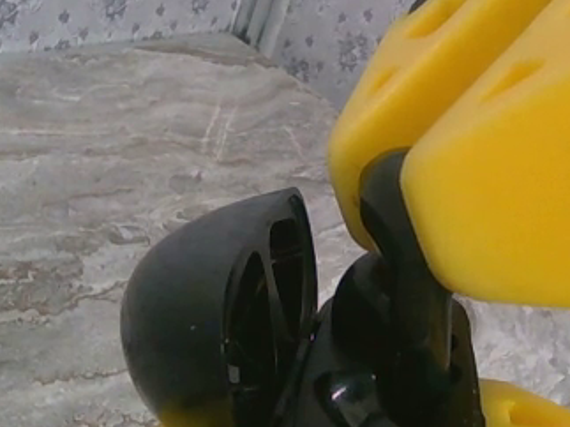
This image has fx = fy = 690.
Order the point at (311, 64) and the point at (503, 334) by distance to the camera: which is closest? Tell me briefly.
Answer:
The point at (503, 334) is the nearer one.
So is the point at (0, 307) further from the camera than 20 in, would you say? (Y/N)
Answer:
N.
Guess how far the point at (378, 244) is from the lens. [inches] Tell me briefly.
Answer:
2.9 in from the camera.
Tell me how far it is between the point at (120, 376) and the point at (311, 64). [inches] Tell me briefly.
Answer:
~21.2 in
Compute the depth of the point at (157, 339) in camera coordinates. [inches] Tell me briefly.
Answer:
That's 2.6 in.
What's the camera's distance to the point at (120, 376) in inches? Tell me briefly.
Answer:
I'd say 14.7 in.
